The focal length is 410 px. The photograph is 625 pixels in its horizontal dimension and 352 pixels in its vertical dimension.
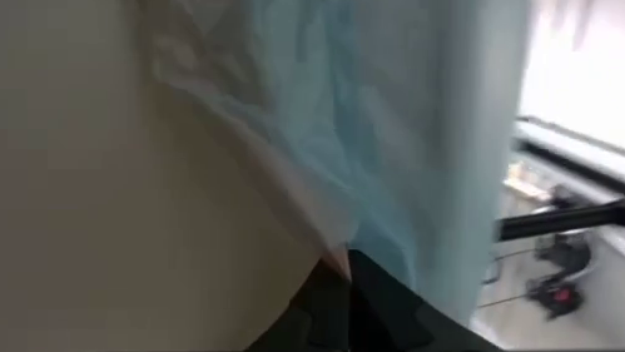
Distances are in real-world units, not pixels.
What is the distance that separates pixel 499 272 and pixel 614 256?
722 millimetres

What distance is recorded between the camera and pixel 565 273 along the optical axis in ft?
7.893

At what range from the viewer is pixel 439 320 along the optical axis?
0.217 ft

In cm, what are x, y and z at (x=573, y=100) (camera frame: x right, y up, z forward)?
(154.2, 44.3, 241.1)

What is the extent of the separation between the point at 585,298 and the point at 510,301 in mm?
455

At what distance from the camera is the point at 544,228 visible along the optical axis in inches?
29.79

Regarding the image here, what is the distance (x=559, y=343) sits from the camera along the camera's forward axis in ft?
8.303

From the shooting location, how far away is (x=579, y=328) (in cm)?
248.4

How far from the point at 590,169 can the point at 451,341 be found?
68.51 inches

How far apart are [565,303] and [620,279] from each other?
0.338 metres

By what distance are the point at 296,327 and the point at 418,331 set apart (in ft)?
0.063

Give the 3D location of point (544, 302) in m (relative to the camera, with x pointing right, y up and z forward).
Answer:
(1.477, -0.806, 2.529)

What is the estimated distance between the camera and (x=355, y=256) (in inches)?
3.88

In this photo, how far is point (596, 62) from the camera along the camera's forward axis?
7.450 feet

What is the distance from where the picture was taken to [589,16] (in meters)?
2.304

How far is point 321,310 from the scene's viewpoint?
6.9 cm

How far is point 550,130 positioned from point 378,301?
1.893m

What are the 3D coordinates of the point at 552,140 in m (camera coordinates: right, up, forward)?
(0.977, 0.142, 1.650)
